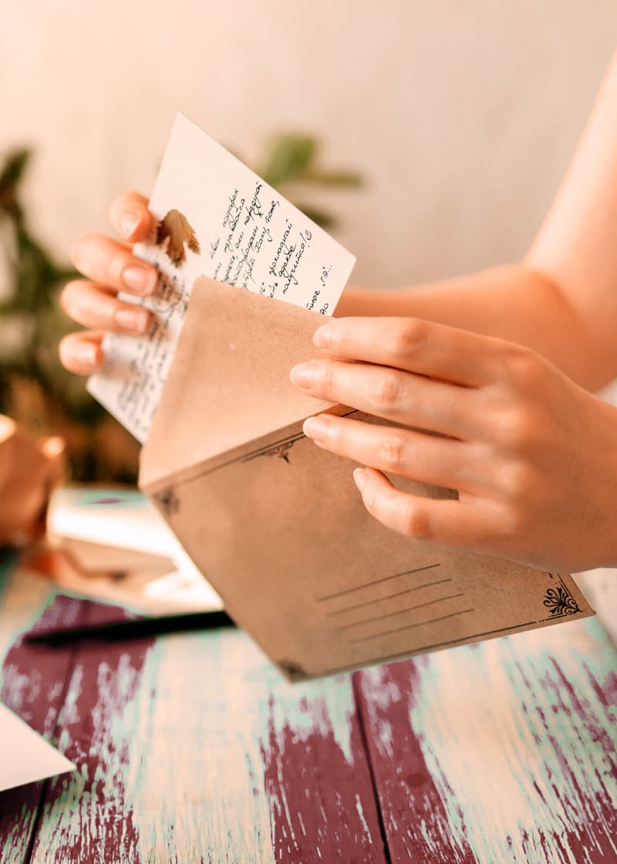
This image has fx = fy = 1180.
the envelope flap depth from viewpoint: 52.3 centimeters
the white paper sheet at <215, 249>/the black pen farther from lens: The black pen
depth reading for the kraft paper envelope: 51.7 centimeters
Distance (the kraft paper envelope at <309, 510>, the envelope flap at <229, 376>): 6.9 centimeters
